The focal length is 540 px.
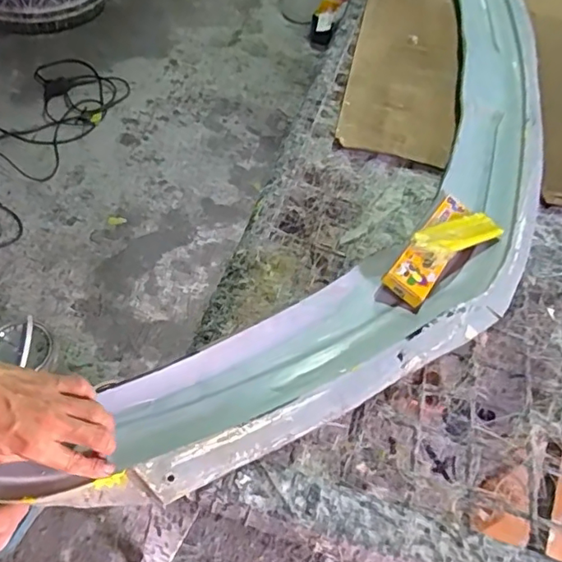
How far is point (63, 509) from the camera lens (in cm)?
117.4

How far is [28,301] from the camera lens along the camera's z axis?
1.46 meters

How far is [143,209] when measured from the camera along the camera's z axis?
1747 mm

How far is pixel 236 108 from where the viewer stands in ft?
6.95

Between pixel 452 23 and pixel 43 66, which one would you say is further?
pixel 43 66

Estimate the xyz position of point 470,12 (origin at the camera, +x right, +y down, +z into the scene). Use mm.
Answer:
(371, -535, 1176)

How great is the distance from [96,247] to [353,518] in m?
1.37

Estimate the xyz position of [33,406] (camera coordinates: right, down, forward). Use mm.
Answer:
(-194, 98, 399)

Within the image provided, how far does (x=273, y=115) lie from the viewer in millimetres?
2127

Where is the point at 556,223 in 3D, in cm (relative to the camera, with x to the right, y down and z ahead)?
(38.2, -7.8, 82.5)

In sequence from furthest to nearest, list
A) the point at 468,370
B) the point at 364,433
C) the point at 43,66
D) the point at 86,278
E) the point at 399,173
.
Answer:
the point at 43,66, the point at 86,278, the point at 399,173, the point at 468,370, the point at 364,433

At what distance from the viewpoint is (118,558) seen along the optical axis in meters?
1.13

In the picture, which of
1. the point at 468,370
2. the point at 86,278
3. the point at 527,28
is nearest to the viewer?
the point at 468,370

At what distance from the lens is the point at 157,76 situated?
2196 millimetres

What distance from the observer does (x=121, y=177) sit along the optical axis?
1828 millimetres

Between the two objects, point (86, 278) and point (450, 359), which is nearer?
point (450, 359)

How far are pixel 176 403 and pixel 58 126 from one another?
1738 millimetres

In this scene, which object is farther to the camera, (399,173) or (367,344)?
(399,173)

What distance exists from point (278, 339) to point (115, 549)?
2.825 feet

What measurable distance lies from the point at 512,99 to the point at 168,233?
1048 mm

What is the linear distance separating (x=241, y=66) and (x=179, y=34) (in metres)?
0.33

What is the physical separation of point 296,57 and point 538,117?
161.6 cm

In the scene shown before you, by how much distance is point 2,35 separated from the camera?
7.407 ft
